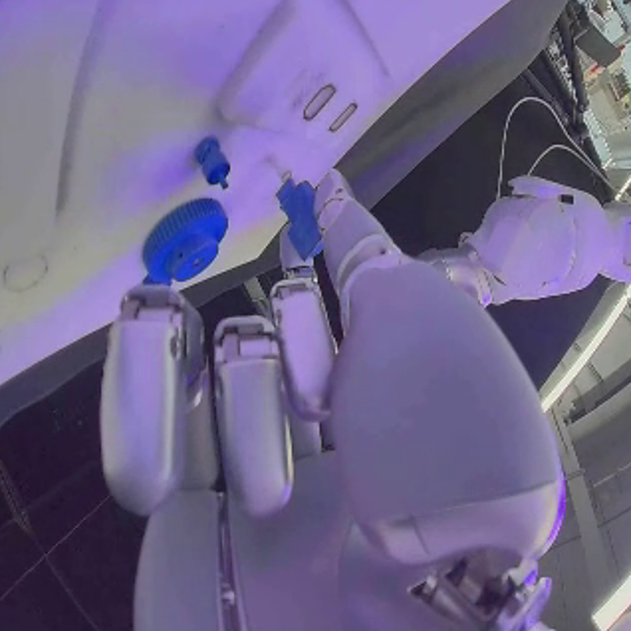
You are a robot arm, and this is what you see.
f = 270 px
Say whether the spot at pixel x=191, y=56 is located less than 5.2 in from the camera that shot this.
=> Yes.
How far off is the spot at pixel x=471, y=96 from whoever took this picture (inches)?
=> 12.3
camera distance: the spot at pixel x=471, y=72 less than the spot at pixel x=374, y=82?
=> No.
